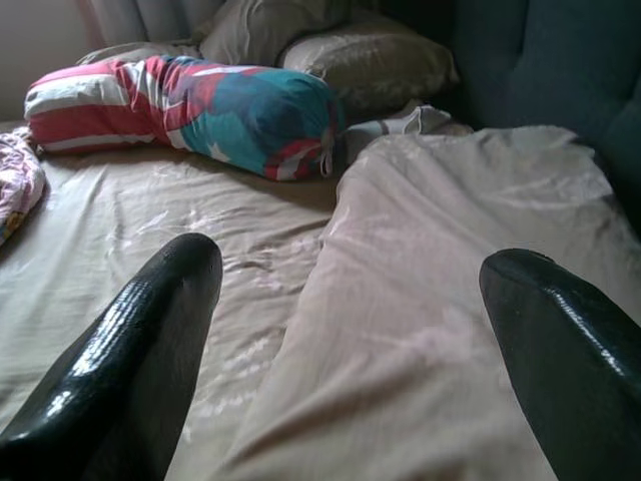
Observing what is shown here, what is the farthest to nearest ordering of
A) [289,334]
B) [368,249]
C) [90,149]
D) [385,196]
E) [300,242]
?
[90,149], [300,242], [385,196], [368,249], [289,334]

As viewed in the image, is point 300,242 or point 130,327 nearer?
point 130,327

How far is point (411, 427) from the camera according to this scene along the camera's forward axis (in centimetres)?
28.8

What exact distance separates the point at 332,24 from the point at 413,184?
24.43 inches

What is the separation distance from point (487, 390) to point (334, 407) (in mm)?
115

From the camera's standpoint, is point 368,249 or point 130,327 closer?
point 130,327

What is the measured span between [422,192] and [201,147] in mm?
513

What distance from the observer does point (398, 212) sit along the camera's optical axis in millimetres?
505

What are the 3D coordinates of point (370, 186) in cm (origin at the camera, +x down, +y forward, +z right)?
(-7.5, 57.1, 6.9)

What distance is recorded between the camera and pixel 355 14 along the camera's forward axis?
3.435 feet

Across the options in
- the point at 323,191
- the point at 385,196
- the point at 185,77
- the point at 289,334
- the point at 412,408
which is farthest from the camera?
the point at 185,77

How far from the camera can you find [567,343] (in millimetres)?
68

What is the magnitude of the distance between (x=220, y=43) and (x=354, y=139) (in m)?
0.511

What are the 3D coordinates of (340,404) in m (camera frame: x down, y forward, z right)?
(0.128, 0.309, 0.014)

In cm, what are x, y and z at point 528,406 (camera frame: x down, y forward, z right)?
(3.4, 8.2, 4.3)

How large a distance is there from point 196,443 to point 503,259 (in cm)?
41.2

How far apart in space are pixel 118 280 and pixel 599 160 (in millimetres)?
701

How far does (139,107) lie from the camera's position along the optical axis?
89.0 cm

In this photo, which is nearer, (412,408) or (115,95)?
(412,408)

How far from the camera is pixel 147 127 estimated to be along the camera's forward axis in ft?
2.991

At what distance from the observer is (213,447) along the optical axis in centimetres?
40.3

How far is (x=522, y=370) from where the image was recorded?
8.4 centimetres

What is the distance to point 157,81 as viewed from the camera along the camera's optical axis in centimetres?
86.8
